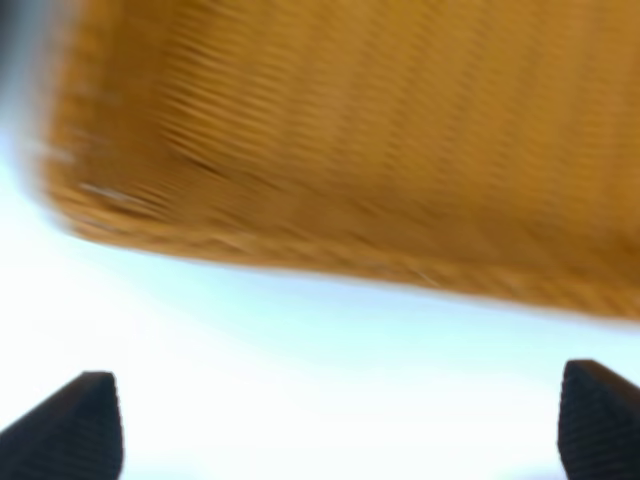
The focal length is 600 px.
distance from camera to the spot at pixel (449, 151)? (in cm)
28.1 cm.
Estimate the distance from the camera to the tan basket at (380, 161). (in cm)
27.7 cm.
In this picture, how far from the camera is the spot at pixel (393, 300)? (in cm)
29.2 cm.
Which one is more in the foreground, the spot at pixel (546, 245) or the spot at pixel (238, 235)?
The spot at pixel (238, 235).
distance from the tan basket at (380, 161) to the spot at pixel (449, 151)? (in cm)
3.3 cm.
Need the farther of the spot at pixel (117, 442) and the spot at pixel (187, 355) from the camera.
The spot at pixel (187, 355).
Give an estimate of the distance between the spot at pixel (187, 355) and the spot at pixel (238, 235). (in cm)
8.4 cm.
